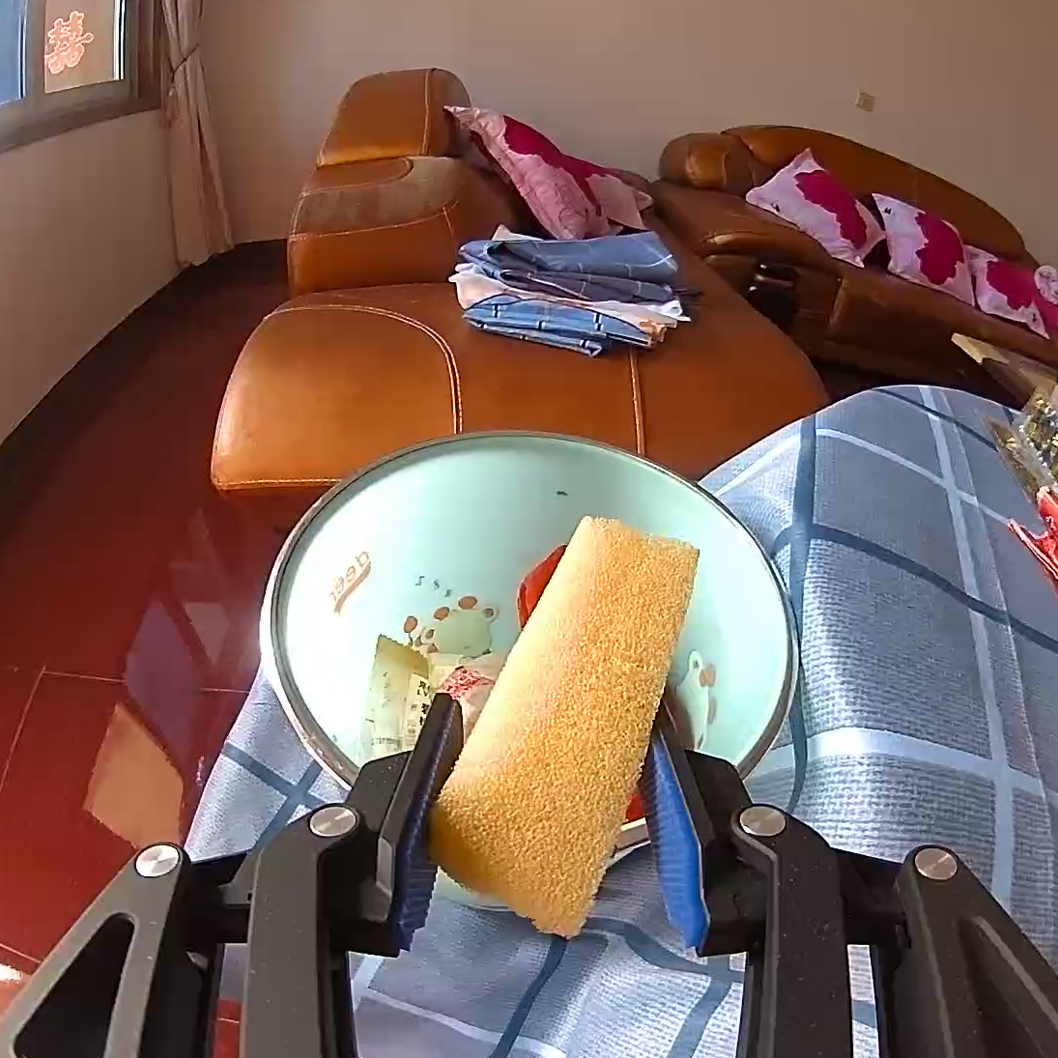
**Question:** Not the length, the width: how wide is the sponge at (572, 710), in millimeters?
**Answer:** 29 millimeters

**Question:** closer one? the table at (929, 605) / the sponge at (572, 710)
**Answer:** the sponge

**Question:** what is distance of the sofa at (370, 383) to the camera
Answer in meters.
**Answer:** 0.794 meters

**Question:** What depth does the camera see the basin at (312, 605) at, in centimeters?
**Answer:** 24.9 centimeters

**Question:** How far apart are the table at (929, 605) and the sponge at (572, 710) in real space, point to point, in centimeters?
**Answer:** 21.5 centimeters

